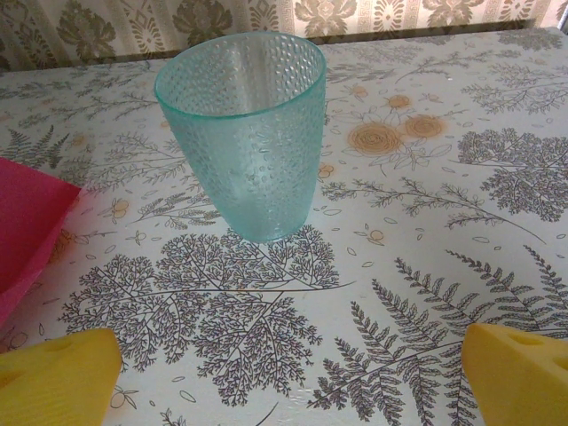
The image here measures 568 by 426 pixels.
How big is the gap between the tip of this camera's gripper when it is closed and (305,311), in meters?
0.089

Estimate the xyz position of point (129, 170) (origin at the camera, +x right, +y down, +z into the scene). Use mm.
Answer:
(-123, -33, 269)

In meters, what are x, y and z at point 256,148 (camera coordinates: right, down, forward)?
(-0.012, -0.026, 0.142)

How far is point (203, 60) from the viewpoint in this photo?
0.175 meters

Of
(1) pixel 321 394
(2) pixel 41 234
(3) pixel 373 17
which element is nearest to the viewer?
(1) pixel 321 394

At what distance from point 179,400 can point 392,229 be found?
146 millimetres

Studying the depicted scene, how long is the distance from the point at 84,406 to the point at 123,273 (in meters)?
0.137

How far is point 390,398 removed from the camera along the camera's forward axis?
15.0cm

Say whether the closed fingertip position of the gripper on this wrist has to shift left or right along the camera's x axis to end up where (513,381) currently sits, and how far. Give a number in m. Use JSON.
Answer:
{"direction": "right", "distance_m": 0.048}

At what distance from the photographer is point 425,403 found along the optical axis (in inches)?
5.80

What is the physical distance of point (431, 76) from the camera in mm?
319

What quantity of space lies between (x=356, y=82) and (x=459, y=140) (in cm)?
11.5

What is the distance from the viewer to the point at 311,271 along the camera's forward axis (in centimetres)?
19.6

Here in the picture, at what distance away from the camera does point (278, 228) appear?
0.640 feet

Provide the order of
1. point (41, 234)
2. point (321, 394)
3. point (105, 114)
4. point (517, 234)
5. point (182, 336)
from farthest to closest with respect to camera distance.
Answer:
point (105, 114), point (41, 234), point (517, 234), point (182, 336), point (321, 394)

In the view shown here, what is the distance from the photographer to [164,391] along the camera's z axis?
16.0 centimetres

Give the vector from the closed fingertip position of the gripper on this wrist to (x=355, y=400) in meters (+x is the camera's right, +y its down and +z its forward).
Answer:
(0.029, 0.047, 0.057)

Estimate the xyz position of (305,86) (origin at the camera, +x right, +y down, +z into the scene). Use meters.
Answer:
(0.010, -0.064, 0.176)

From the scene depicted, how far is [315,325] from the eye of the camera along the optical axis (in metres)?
0.175

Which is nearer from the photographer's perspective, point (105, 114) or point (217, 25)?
point (105, 114)

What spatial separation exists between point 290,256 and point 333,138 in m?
0.114

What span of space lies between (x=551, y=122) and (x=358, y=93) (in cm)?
15.1

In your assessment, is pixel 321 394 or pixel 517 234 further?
pixel 517 234

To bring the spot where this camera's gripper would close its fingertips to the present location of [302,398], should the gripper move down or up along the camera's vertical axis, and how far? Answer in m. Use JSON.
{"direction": "down", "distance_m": 0.047}

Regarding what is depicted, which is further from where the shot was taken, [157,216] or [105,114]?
[105,114]

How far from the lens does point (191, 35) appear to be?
1.343 feet

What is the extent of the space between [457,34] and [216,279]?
404mm
